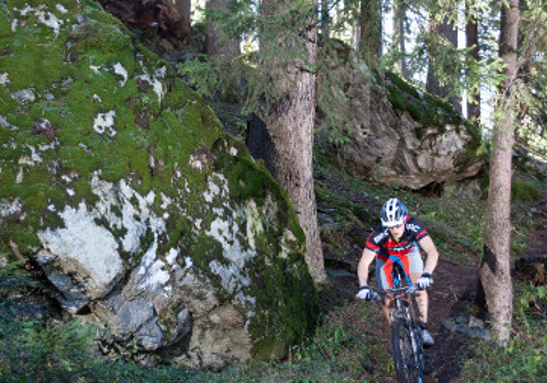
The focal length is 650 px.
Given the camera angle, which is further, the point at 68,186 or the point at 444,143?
the point at 444,143

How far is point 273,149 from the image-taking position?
846 centimetres

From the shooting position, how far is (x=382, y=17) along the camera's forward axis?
25.6 feet

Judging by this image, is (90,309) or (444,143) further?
(444,143)

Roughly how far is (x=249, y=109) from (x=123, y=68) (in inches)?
66.8

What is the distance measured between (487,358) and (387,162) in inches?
274

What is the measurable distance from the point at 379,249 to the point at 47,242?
3.29 m

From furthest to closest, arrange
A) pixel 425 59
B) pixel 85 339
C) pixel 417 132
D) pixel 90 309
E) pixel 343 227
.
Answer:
pixel 417 132 > pixel 343 227 > pixel 425 59 > pixel 90 309 > pixel 85 339

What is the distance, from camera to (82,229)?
584 centimetres

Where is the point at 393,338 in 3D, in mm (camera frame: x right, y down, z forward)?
(1202, 1464, 6514)

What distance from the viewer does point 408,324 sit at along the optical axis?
6.50 metres

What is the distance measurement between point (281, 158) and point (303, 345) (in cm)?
248

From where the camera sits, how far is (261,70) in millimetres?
7876

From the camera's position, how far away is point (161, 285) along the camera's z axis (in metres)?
6.19

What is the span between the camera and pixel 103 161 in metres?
6.21

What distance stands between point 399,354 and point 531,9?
398 cm

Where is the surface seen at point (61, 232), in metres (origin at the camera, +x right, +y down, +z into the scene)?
(-1.85, 0.35, 5.76)

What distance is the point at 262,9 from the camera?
26.6ft

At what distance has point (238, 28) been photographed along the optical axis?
24.4 ft

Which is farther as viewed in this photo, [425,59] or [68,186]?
[425,59]

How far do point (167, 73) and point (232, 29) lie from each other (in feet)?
3.05

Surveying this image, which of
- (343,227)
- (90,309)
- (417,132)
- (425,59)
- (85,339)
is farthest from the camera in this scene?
(417,132)

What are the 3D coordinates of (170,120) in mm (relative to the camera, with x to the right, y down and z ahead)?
(-1093, -764, 6911)
